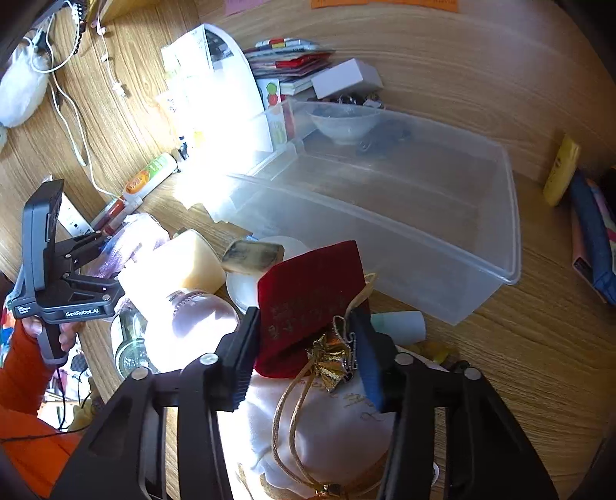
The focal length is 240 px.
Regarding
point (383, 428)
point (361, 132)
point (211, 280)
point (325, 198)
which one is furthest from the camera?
point (361, 132)

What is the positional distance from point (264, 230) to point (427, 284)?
0.442ft

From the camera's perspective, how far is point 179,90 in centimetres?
26.7

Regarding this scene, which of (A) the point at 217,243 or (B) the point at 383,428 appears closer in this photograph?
(B) the point at 383,428

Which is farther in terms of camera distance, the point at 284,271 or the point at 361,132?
the point at 361,132

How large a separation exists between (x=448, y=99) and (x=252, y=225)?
12.00 inches

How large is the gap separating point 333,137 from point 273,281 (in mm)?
236

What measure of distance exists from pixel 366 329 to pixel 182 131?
1.596ft

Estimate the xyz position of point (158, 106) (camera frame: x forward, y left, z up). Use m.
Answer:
(0.328, 0.283, 0.287)

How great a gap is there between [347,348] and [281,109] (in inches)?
10.81

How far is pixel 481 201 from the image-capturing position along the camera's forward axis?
18.4 centimetres

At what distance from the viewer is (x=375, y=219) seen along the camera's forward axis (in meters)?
0.107

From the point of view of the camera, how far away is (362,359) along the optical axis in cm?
9.0

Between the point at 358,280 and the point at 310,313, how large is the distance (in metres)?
0.029

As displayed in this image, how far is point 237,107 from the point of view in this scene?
11.54 inches

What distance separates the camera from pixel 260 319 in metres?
0.107

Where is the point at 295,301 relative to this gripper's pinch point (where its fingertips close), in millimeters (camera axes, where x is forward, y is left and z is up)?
(-19, 5, 15)

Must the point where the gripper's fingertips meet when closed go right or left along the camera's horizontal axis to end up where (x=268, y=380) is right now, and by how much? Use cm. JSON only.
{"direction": "left", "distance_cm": 2.0}

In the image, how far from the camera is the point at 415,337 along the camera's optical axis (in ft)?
0.431

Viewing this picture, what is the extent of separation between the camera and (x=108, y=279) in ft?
0.512

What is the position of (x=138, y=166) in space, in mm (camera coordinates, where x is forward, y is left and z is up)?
(355, 323, 172)

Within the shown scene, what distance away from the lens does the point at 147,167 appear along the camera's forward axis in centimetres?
33.5

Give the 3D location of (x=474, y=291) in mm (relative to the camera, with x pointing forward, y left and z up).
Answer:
(95, -84, -18)

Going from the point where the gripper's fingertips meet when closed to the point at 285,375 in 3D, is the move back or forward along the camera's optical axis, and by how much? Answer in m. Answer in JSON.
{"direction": "back", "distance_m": 0.025}

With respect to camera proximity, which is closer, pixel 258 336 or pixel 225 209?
pixel 258 336

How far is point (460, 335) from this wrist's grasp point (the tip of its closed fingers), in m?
0.107

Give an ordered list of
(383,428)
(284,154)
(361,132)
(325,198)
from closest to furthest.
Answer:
(383,428) < (325,198) < (361,132) < (284,154)
